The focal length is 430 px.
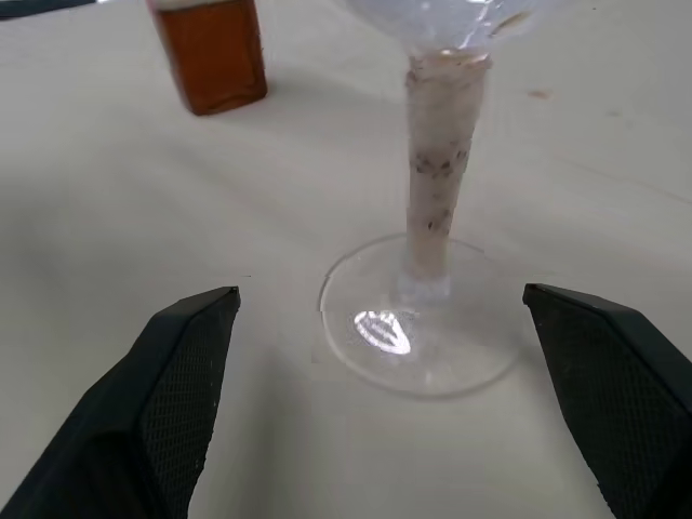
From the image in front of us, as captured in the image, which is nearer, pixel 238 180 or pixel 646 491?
pixel 646 491

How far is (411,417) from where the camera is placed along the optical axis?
113mm

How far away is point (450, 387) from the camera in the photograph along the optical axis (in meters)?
0.118

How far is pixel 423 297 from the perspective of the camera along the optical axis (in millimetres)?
141

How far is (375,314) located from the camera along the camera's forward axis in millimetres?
139

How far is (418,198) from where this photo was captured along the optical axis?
0.334ft

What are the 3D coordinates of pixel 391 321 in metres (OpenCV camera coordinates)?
(0.016, 0.020, 0.136)

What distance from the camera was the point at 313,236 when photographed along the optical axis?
0.169m

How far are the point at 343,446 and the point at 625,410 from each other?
0.065m

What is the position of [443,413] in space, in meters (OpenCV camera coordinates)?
(0.027, 0.041, 0.113)

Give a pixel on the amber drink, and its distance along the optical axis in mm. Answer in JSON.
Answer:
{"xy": [211, 54], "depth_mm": 248}

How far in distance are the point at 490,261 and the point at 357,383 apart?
66mm

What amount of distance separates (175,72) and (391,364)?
0.726 ft

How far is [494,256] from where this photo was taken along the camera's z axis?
152mm

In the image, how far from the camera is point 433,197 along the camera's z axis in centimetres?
9.9

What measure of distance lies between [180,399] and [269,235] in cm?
11.0

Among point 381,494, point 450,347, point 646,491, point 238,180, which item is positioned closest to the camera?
point 646,491

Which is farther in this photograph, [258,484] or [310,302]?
[310,302]
